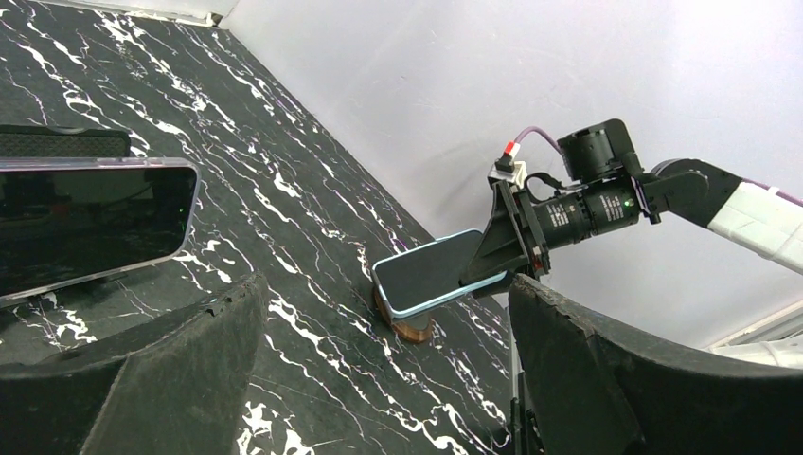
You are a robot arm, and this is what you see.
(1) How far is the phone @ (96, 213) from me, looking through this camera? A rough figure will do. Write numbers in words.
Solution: nine inches
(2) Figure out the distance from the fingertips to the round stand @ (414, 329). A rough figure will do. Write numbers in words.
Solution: fourteen inches
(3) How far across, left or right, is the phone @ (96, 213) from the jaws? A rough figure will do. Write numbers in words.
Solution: seven inches left
